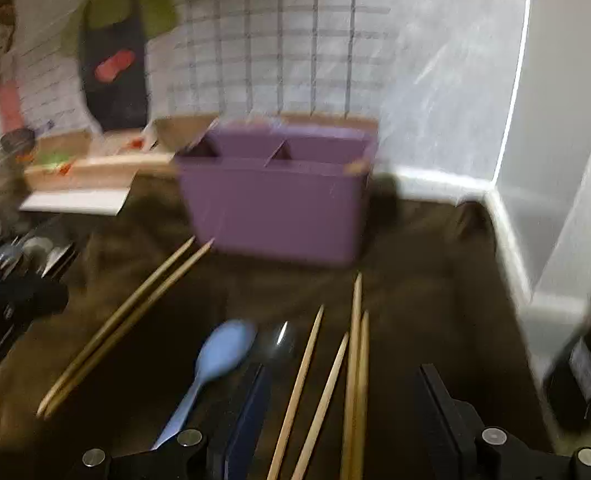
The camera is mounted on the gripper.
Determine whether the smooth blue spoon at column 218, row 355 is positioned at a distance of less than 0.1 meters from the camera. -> No.
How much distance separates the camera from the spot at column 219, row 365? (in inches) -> Approximately 9.1 inches.
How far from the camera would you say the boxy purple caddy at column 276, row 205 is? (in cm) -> Approximately 30.6 centimeters.
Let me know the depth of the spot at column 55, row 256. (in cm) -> Approximately 37.2 centimeters.
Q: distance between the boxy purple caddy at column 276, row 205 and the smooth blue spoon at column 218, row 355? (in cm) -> Approximately 13.9 centimeters.
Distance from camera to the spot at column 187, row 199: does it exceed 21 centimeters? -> Yes.
